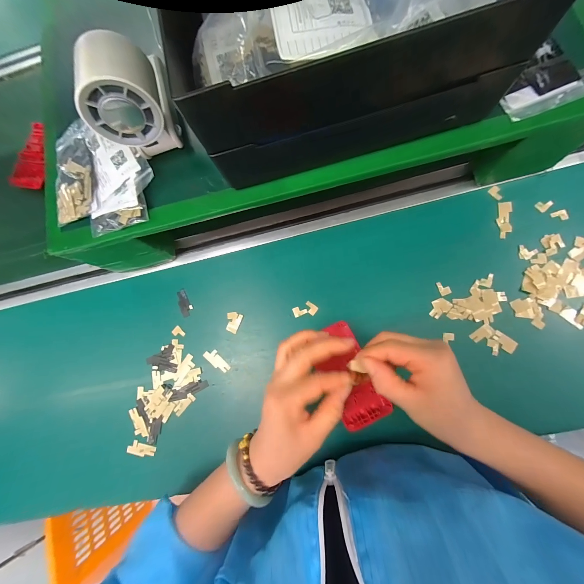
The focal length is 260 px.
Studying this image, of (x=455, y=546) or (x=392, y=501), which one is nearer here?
(x=455, y=546)

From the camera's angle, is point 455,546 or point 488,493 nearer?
point 455,546

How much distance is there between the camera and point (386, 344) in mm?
227

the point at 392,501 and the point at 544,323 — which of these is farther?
the point at 544,323

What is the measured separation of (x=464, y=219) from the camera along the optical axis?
1.242 feet

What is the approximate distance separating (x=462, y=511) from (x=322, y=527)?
0.107 metres

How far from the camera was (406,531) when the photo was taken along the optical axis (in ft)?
0.629

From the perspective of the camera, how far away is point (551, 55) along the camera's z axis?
25.1 centimetres

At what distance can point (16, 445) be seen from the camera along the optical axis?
631mm

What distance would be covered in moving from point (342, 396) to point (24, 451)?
0.874m

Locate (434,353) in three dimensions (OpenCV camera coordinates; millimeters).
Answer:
(113, 49, 209)

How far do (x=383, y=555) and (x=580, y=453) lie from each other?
533 mm

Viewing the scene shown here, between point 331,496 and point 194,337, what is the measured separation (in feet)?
0.840

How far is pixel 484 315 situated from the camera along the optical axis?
323 millimetres

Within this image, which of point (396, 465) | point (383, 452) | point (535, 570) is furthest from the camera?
point (383, 452)

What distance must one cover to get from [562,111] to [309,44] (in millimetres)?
245

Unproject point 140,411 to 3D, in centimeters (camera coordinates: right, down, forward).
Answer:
(-20.7, 16.3, 36.0)

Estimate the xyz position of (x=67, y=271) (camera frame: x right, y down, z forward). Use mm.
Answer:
(-344, -31, 403)

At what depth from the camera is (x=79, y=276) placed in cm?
39.2

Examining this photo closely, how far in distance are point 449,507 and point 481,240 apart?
0.321 meters

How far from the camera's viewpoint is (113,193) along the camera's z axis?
0.273 metres

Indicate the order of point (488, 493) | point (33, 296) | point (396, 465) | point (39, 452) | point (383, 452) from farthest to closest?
point (39, 452), point (33, 296), point (383, 452), point (396, 465), point (488, 493)

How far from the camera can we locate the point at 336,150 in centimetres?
30.8
